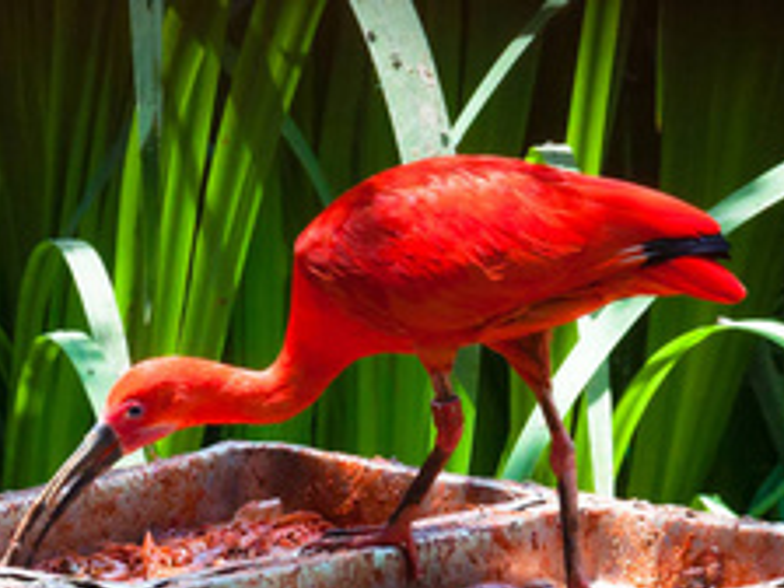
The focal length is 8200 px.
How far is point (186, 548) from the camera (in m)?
6.490
